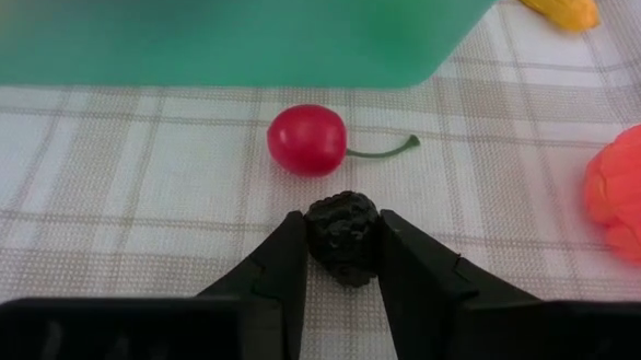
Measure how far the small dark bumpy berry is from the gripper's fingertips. Close to 0.012 meters.
